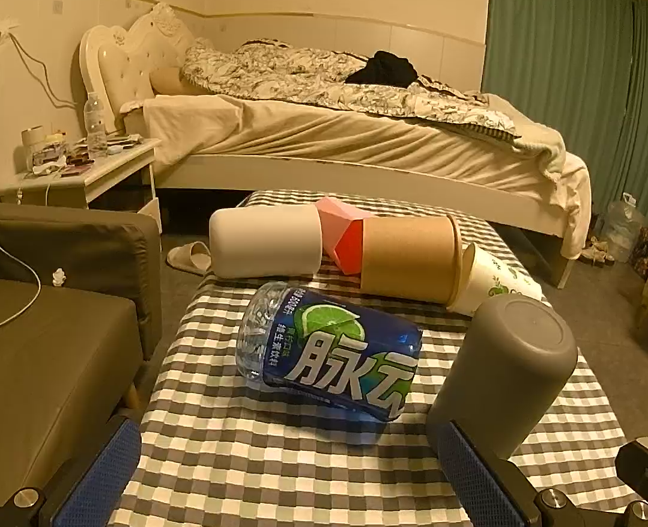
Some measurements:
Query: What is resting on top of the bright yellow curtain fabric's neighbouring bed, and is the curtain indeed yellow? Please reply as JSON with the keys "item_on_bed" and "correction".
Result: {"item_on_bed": "a patterned quilt with a dark piece of fabric on it", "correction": "The curtain is green, not yellow."}
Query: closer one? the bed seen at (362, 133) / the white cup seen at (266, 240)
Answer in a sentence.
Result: The white cup is nearer the lens.
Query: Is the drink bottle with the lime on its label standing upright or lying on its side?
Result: Lying on its side
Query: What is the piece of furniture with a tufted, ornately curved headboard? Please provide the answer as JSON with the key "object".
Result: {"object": "bed"}
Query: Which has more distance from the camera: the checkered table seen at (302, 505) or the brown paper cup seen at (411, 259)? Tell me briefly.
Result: Probably the brown paper cup.
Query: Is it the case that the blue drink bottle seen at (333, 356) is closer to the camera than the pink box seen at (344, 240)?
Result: yes
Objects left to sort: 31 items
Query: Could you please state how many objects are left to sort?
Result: There are 31 items left to sort.
